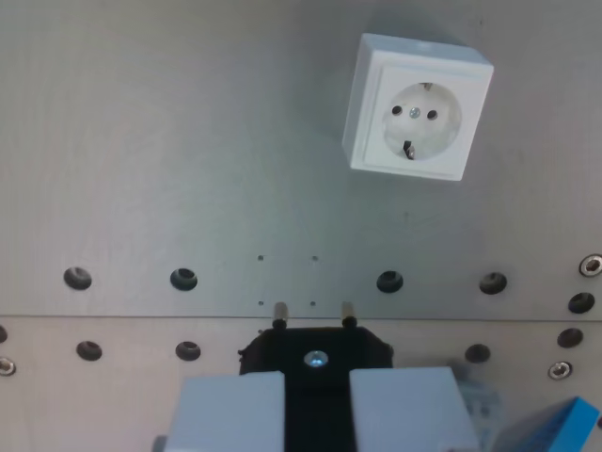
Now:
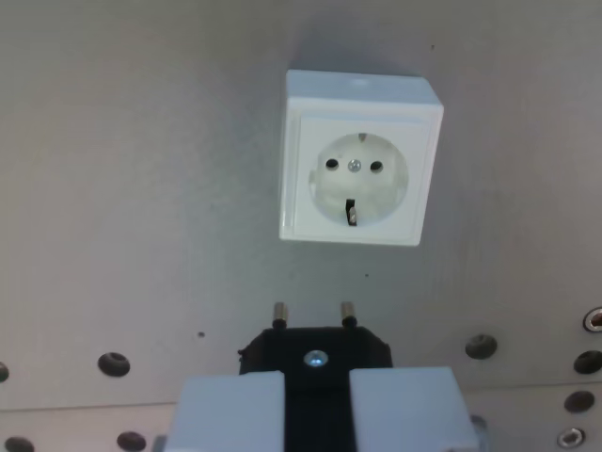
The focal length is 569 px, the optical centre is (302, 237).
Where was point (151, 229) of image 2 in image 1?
[232, 161]
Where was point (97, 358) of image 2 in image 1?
[170, 273]
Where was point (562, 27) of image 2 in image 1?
[584, 16]
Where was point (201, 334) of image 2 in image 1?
[261, 258]
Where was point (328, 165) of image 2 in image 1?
[394, 111]
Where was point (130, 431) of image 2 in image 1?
[188, 341]
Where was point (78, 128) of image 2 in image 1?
[184, 70]
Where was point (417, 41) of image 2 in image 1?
[469, 18]
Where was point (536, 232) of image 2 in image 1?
[548, 186]
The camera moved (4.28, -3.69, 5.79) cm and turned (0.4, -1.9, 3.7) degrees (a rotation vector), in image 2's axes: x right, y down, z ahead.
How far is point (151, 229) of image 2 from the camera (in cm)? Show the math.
Same point in image 1: (232, 161)
Lens distortion: small
Without the rotation = (232, 161) rotated by (-0.4, 1.9, -3.7) degrees = (247, 169)
Parallax in x = 247 - 151 = 96 px
Pixels from centre = 247 - 302 = -55 px
Depth = (focal length × move right - pixels from centre × move ahead) / parallax = (569 × 4.28 - (-55) × 5.79) / 96 = (2435.32 - (-318.45)) / 96 = 2753.77 / 96 = 28.7 cm
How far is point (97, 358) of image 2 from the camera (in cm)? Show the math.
Same point in image 1: (170, 273)
Lens distortion: small
Without the rotation = (170, 273) rotated by (-0.4, 1.9, -3.7) degrees = (192, 285)
Parallax in x = 192 - 97 = 95 px
Pixels from centre = 192 - 302 = -110 px
Depth = (focal length × move right - pixels from centre × move ahead) / parallax = (569 × 4.28 - (-110) × 5.79) / 95 = (2435.32 - (-636.9)) / 95 = 3072.22 / 95 = 32.3 cm
